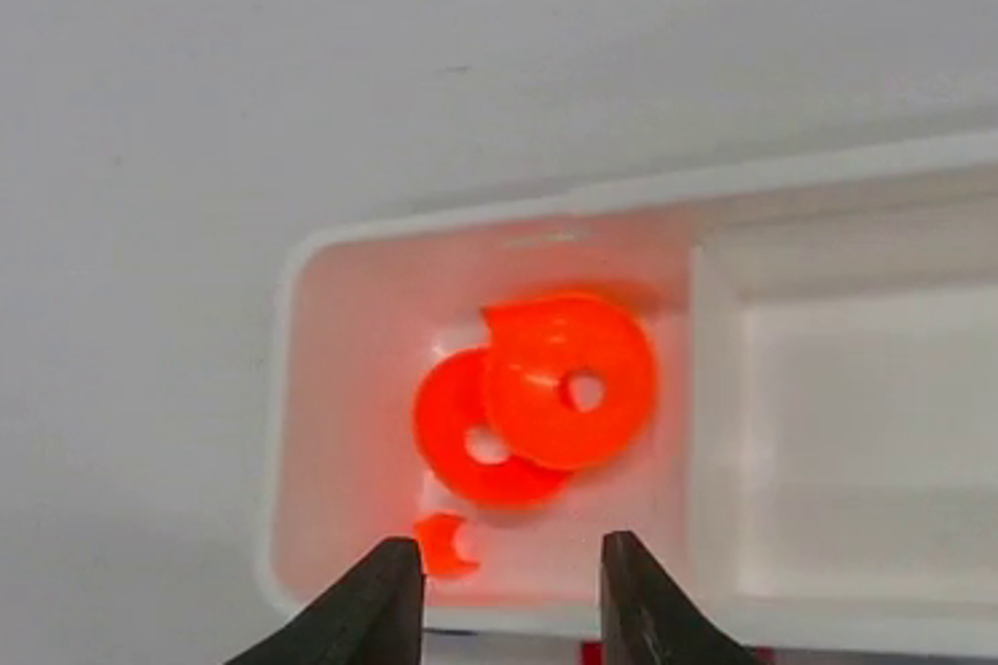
Only counting the approach direction, the white rectangular plastic tray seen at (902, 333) is forward of the fingertip plane by 10.2 cm.
To reach the white rectangular plastic tray, the hand has to go right.
